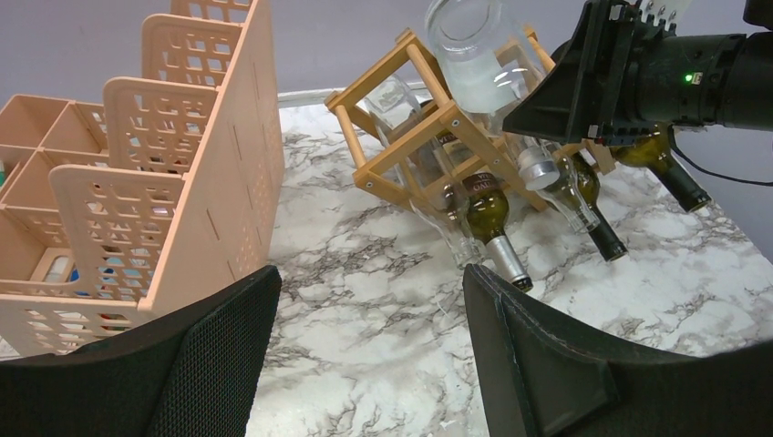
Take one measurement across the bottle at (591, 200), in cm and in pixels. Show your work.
True size ≈ 13.8 cm
Edges: (573, 155), (615, 259)
Size in pixels = √((615 − 573)² + (259 − 155)²) = 112 px
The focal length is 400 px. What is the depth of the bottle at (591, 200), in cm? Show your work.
Distance = focal length × true size ÷ size in pixels = 400 × 13.8 ÷ 112 = 49.3 cm
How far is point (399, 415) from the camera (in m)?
0.432
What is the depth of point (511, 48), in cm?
44.3
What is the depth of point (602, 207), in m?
0.651
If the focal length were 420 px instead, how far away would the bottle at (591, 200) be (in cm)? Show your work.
Distance = focal length × true size ÷ size in pixels = 420 × 13.8 ÷ 112 = 51.8 cm
